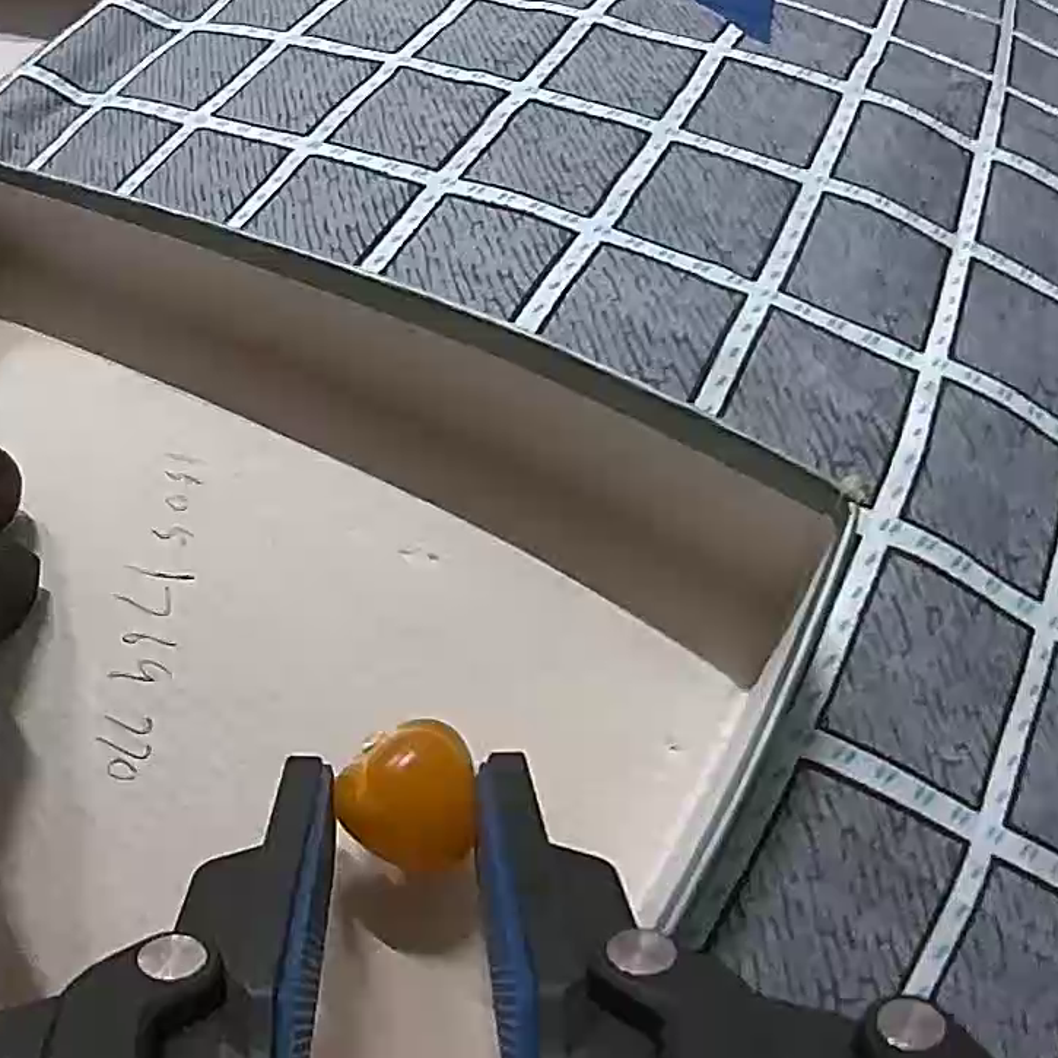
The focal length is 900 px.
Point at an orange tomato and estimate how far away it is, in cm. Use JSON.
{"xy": [406, 794], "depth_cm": 11.0}
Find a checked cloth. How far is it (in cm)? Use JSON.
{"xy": [712, 178], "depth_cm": 18.6}
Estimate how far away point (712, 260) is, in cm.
17.6
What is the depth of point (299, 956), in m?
0.078
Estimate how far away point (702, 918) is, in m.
0.122
